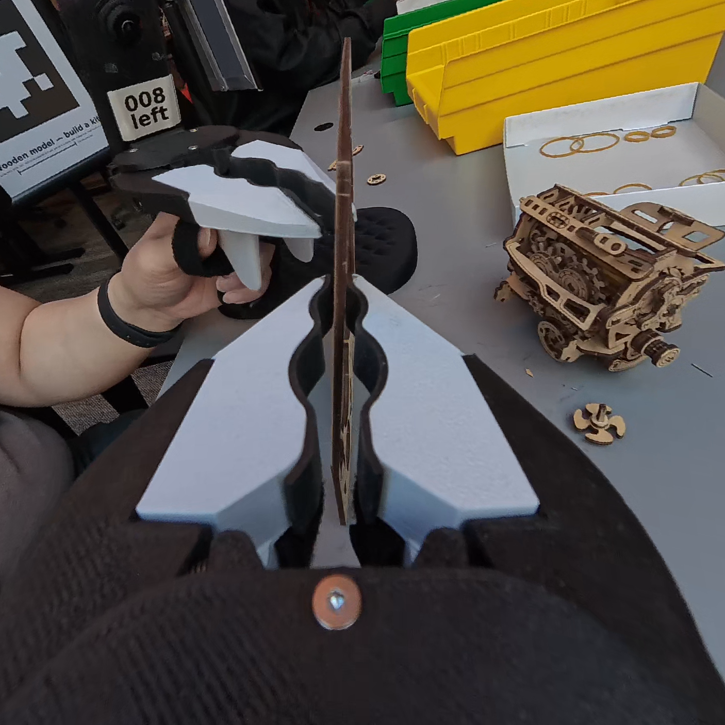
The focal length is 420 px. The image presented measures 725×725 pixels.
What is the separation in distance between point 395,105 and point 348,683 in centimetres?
77.6

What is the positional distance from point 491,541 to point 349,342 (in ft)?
0.274

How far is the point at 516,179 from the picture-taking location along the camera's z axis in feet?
1.293

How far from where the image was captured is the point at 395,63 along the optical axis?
1.967 ft

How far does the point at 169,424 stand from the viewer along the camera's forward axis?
0.260 ft

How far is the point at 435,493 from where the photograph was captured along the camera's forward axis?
0.070 metres

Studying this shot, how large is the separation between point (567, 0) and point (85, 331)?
693 millimetres

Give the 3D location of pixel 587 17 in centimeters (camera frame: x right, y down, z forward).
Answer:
(20.9, -32.5, 36.1)

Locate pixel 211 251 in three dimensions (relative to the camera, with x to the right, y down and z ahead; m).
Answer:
(-0.080, -0.060, 0.208)

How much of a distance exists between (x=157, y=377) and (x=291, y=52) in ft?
3.742

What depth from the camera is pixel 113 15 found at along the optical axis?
176 millimetres

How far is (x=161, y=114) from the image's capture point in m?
0.229

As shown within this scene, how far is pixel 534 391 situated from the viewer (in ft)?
0.793

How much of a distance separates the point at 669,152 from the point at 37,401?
62.6 centimetres

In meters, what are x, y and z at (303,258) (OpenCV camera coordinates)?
(-0.034, -0.061, 0.228)

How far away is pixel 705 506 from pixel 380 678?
20.0cm

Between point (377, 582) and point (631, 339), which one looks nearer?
point (377, 582)

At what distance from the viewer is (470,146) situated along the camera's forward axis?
0.447m

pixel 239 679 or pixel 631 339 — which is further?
pixel 631 339

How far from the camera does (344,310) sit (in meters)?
0.121
